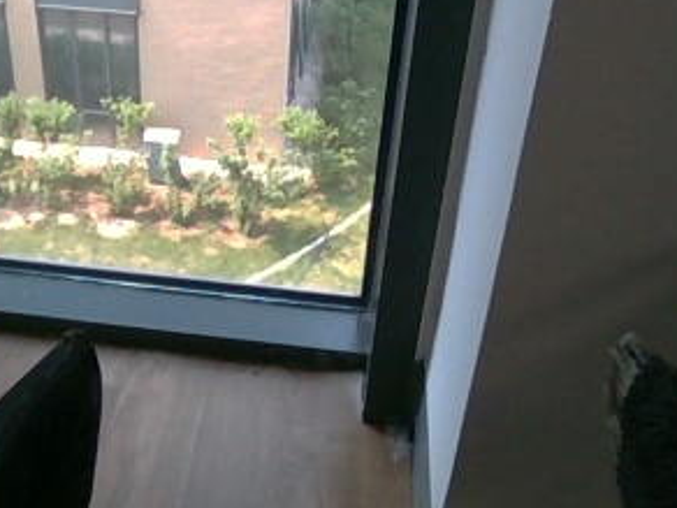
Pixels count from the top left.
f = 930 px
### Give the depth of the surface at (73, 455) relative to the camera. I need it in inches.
The surface at (73, 455) sits about 3.5 in away.

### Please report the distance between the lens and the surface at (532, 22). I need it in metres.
Looks like 0.557 m.

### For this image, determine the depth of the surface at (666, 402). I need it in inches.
The surface at (666, 402) sits about 3.5 in away.

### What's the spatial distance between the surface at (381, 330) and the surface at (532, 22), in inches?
It's about 18.8 in.

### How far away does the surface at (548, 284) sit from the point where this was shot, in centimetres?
Somewhere near 62.9 cm.

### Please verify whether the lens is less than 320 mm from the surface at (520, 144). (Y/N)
N.

